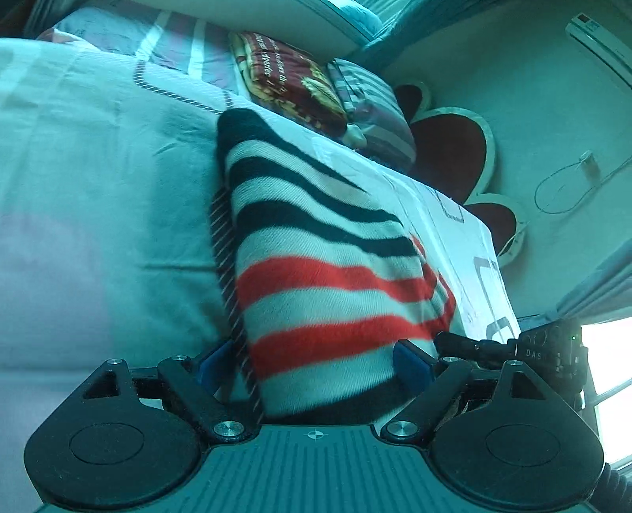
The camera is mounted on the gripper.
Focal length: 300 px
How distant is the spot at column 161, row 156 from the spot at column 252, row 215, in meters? It's about 0.085 meters.
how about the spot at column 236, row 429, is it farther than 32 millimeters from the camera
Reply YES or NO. YES
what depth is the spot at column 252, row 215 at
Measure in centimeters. Depth: 15.2 centimeters.
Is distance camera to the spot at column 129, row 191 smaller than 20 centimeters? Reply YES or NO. YES
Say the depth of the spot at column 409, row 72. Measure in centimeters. That's 158.7 centimeters.
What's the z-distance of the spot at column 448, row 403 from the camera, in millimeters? That's 71 millimeters.
